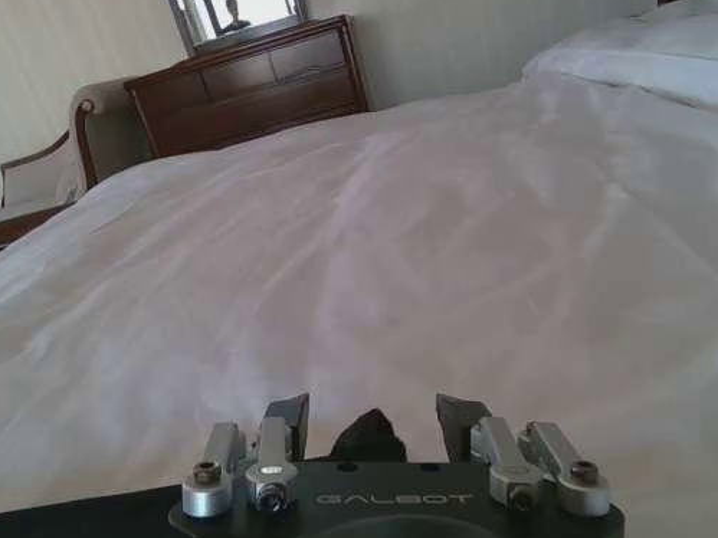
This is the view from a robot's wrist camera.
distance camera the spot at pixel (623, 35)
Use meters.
Roughly 0.929 m.
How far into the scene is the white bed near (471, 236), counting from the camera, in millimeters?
It's 453 mm away.
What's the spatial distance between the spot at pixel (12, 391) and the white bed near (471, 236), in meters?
Straight line: 0.373 m.
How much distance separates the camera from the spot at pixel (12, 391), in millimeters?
Close to 415 mm.
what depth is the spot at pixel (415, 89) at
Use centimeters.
About 320.9 cm.
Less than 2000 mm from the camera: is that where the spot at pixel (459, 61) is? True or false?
False.
